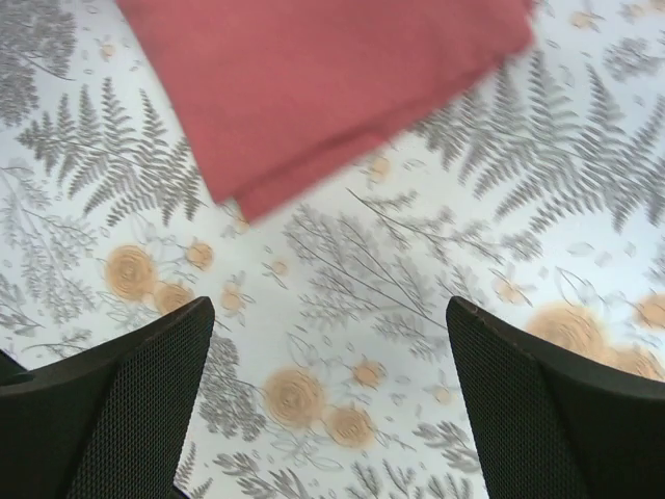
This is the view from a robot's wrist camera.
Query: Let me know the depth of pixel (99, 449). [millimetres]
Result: 78 millimetres or so.
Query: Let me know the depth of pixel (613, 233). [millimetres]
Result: 234 millimetres or so.
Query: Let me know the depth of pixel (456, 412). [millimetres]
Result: 255 millimetres or so.
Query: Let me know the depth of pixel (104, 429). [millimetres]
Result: 79 millimetres or so.
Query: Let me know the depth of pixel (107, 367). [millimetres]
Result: 83 millimetres or so.
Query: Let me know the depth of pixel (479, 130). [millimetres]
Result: 245 millimetres or so.
